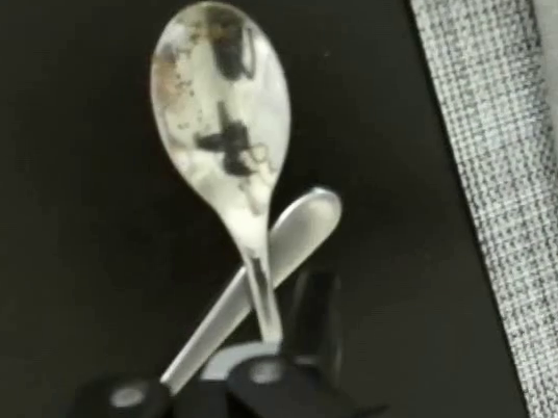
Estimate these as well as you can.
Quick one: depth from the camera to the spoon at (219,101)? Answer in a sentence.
From where the picture was taken, the spoon at (219,101) is about 18.9 cm away.
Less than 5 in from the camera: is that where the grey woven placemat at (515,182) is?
Nope
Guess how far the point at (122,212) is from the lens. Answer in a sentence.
Relative to the camera, the point at (122,212) sits at a depth of 20.5 cm.
